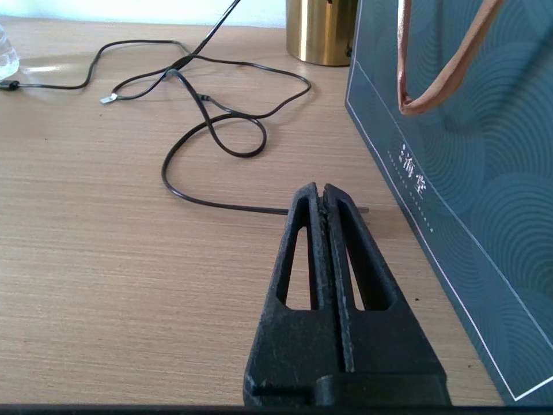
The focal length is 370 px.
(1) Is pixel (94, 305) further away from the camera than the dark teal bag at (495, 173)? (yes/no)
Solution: Yes
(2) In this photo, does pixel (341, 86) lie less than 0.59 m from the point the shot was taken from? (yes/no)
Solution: Yes
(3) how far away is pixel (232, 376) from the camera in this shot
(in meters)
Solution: Around 0.223 m
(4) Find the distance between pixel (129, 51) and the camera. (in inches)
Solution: Around 21.3 in
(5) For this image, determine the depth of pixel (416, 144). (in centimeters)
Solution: Around 27.8 cm
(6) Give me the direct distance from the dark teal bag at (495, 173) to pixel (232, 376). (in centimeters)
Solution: Around 18.9 cm
